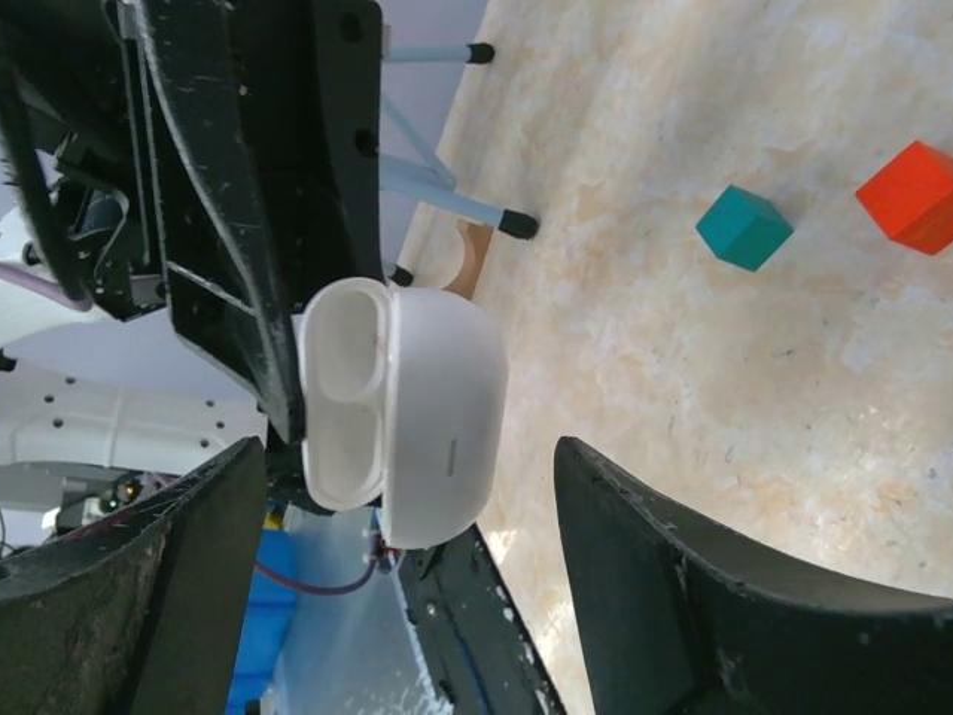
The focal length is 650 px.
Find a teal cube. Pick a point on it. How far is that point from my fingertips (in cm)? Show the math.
Where the fingertips would meet: at (410, 451), depth ≈ 14.9 cm
Teal cube: at (745, 230), depth ≈ 27.6 cm
Forward = object depth − fingertip depth = 27.6 − 14.9 = 12.7 cm
Right of the fingertips ≈ 14.1 cm
Down from the fingertips ≈ -7.7 cm
Total distance = √(forward² + right² + down²) = √(12.7² + 14.1² + (-7.7)²) = 20.5 cm
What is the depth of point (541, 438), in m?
0.43
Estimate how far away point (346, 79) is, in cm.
18.0
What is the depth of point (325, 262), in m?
0.18
